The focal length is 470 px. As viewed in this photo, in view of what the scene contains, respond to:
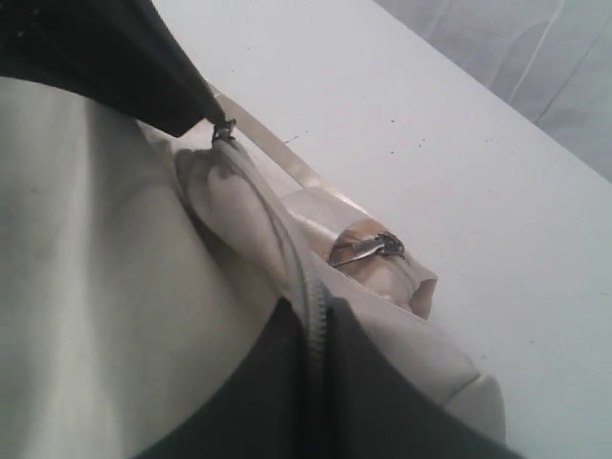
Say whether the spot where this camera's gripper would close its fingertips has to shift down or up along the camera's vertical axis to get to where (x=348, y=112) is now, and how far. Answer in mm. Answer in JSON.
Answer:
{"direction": "up", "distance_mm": 142}

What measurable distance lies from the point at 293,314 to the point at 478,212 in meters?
0.398

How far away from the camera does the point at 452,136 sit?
0.529 metres

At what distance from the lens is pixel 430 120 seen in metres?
0.541

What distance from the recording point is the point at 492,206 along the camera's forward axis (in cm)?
47.3

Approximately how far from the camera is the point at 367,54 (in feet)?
1.978

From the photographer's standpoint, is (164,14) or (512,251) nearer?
(512,251)

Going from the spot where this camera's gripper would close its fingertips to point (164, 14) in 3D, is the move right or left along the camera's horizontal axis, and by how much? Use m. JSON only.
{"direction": "left", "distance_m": 0.177}

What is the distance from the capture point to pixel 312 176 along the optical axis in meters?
0.463

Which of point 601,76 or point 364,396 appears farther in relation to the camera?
point 601,76

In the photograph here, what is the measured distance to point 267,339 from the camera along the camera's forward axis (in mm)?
95

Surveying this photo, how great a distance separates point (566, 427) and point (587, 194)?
10.09 inches

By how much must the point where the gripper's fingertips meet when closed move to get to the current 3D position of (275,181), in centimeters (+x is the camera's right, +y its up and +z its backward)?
(-3.0, 6.0, -33.0)

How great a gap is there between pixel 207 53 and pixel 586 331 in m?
0.483

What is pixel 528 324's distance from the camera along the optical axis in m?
0.399

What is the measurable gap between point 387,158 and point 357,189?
0.193ft

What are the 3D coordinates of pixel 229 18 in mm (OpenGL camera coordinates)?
(-98, 244, -609)

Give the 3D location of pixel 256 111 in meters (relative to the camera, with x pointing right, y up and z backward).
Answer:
(-0.052, 0.105, -0.511)

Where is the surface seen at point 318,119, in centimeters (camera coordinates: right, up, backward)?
(1.5, 9.8, -51.7)

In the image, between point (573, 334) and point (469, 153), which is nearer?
point (573, 334)

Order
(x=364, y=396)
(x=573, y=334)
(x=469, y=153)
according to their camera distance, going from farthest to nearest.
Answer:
(x=469, y=153) → (x=573, y=334) → (x=364, y=396)

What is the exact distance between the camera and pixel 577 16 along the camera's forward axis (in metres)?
0.524

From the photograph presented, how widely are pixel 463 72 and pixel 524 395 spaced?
400 mm

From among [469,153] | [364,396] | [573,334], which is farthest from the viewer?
[469,153]

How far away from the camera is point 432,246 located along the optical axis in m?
0.433

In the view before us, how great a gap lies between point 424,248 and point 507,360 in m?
0.113

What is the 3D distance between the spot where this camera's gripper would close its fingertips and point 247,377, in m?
0.040
